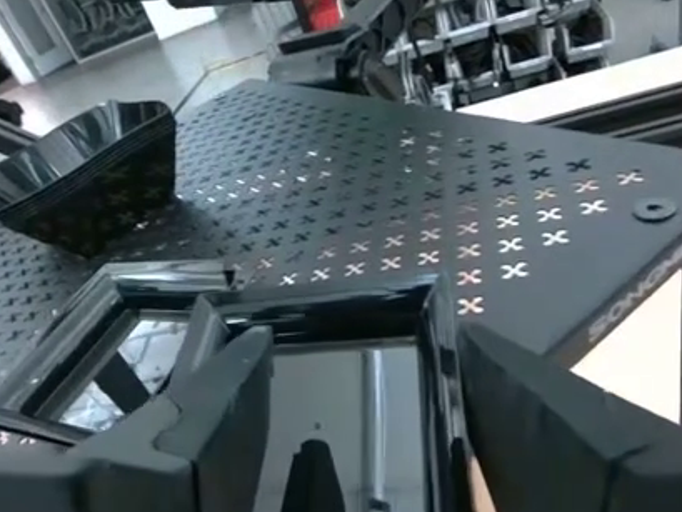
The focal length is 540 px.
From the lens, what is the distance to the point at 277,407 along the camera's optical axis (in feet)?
0.401

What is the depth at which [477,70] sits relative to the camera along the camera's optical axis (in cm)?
191.6

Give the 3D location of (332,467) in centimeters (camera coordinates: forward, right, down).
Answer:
(10.9, -0.2, 4.3)

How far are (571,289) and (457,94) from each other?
1926 millimetres

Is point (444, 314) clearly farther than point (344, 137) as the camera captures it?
No

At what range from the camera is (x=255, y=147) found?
0.273 meters

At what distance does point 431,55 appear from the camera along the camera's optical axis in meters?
1.910

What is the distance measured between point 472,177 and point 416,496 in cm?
11.5

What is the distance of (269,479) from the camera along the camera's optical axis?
0.110m

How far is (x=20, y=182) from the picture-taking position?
0.265m

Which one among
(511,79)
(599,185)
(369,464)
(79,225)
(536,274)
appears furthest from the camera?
(511,79)

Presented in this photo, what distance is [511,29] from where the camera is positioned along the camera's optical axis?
181.2 cm

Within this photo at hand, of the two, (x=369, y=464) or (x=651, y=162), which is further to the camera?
(x=651, y=162)

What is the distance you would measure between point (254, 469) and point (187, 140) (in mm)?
264

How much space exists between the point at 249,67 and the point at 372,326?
3.867 meters

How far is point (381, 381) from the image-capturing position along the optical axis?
12.0 centimetres

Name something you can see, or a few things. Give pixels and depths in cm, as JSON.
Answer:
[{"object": "square plate", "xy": [346, 409], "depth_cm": 11.7}]

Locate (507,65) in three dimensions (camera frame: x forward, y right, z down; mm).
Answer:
(1869, 568, -652)
